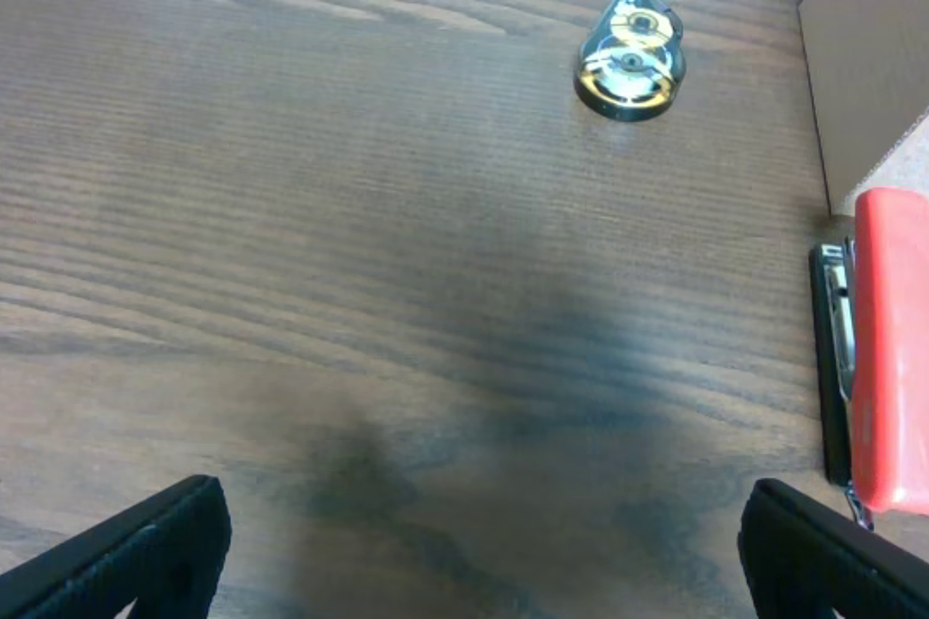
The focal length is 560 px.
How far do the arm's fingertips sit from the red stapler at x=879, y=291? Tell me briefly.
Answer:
Measured at the fingertips, my distance to the red stapler at x=879, y=291 is 144 mm.
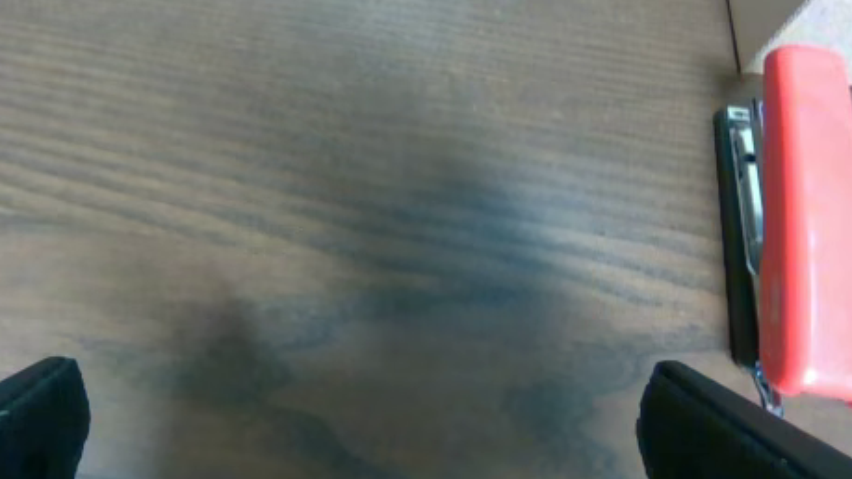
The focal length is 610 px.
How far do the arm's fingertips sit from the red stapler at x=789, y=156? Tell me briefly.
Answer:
Measured at the fingertips, my distance to the red stapler at x=789, y=156 is 144 mm.
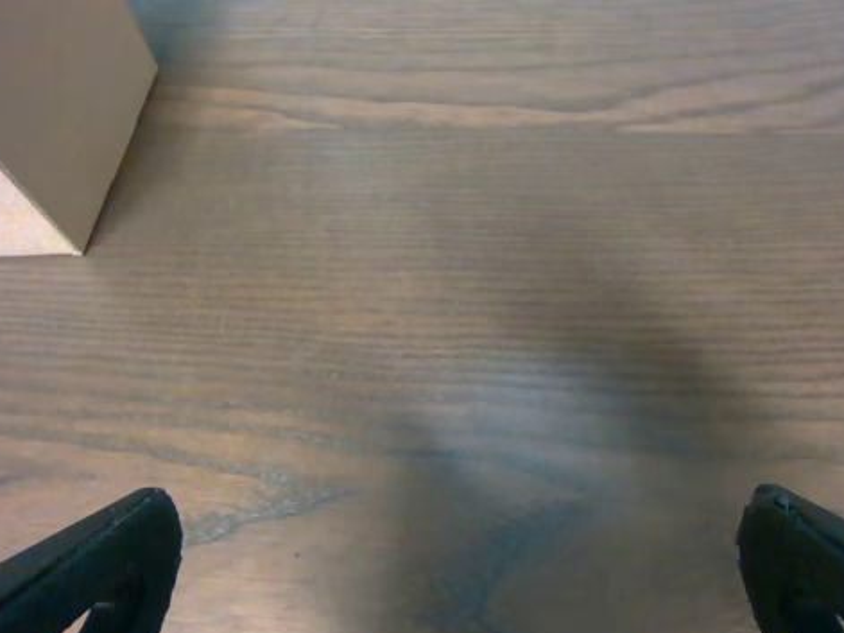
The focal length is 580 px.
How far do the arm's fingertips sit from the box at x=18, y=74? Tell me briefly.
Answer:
Measured at the fingertips, my distance to the box at x=18, y=74 is 235 mm.
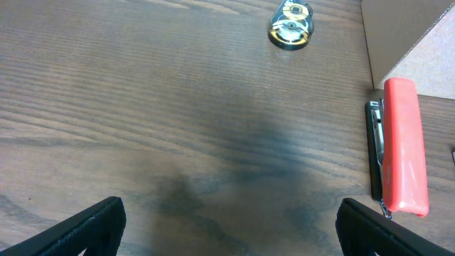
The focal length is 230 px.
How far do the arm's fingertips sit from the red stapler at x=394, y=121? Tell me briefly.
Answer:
Measured at the fingertips, my distance to the red stapler at x=394, y=121 is 143 mm.
